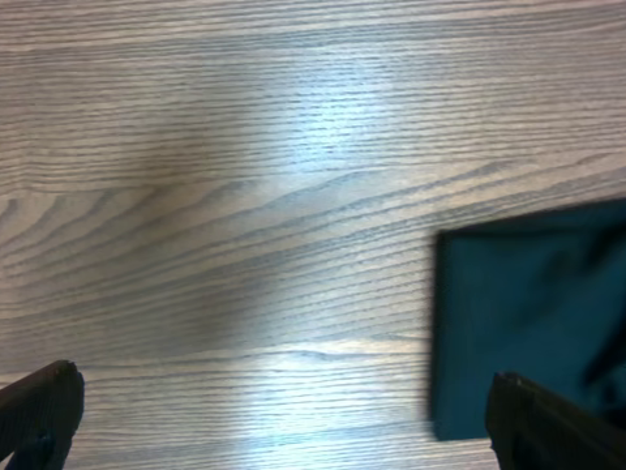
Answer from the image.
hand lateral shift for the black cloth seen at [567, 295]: 20.4 centimeters right
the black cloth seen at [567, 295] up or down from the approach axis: down
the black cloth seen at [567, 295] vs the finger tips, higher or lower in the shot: higher
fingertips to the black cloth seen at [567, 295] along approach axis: 18.5 centimeters
